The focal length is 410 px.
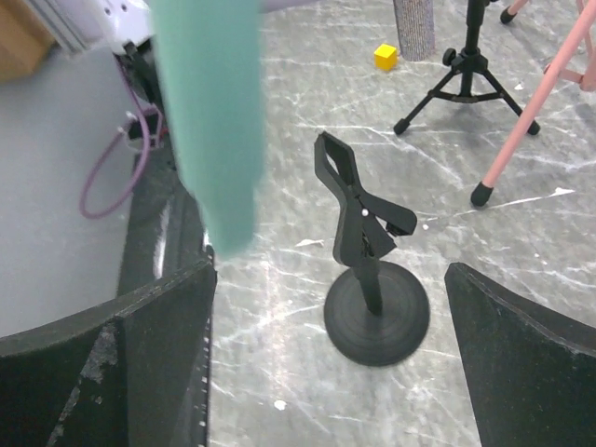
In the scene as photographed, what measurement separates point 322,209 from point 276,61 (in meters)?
0.313

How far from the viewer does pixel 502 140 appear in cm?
48.9

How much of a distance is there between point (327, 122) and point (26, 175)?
0.471 m

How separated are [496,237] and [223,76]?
394 mm

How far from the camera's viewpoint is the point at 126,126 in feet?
2.189

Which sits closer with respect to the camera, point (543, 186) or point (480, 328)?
point (480, 328)

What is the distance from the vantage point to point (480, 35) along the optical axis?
59.5cm

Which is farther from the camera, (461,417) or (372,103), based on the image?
(372,103)

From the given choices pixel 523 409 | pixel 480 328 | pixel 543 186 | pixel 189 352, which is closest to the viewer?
pixel 523 409

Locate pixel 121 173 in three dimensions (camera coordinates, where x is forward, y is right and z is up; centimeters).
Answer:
(61.5, -25.3, 7.2)

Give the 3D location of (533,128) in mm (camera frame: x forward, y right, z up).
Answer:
(475, 295, 120)

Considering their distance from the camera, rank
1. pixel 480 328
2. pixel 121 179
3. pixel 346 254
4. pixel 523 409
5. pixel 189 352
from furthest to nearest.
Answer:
pixel 121 179 → pixel 346 254 → pixel 189 352 → pixel 480 328 → pixel 523 409

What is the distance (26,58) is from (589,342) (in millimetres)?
960

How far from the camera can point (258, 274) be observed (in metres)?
0.477

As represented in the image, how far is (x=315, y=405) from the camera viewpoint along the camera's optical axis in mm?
388

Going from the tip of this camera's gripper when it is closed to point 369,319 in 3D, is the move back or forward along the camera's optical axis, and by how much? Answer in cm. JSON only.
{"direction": "forward", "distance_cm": 25.9}

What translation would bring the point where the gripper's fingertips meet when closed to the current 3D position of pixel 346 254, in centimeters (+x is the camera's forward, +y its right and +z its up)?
(8.8, 1.8, 0.0)

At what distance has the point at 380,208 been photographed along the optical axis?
0.752 feet

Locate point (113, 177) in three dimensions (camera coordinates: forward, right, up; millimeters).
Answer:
(614, -265, 67)

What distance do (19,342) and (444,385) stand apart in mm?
365

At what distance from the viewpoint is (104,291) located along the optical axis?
51.3 centimetres

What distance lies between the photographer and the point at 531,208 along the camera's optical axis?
433mm

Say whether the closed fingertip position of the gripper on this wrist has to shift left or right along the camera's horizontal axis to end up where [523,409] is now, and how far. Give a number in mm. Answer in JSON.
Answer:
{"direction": "right", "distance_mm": 37}

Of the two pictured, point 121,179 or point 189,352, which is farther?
point 121,179

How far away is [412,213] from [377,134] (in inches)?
13.02

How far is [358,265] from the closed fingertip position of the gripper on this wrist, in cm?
9.4

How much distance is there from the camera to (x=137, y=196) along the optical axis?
58.3 cm
